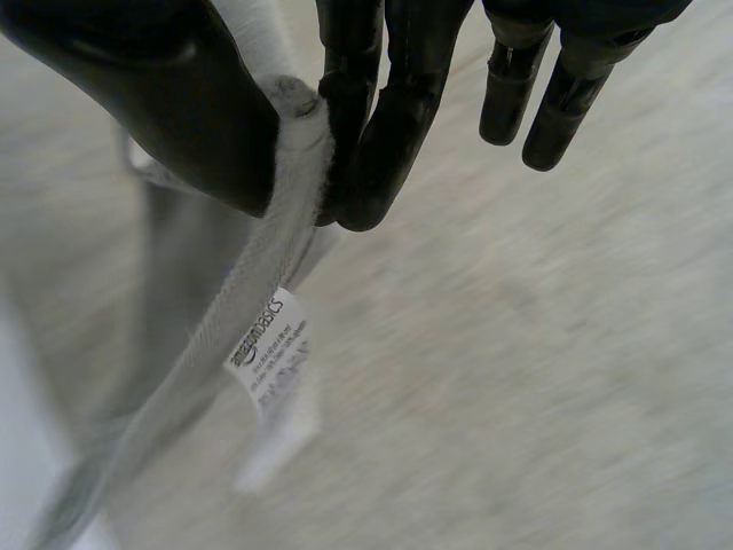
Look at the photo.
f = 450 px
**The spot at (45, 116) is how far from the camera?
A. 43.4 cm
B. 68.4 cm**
B.

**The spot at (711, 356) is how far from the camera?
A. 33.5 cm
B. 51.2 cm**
B.

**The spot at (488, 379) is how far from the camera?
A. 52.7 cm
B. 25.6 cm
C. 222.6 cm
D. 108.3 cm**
A.

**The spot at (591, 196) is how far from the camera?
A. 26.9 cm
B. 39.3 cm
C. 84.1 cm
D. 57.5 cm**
D.

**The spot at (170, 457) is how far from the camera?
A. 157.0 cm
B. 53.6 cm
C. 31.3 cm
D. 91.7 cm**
B.

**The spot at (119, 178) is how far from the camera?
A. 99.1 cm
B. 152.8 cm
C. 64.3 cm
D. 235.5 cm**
C.

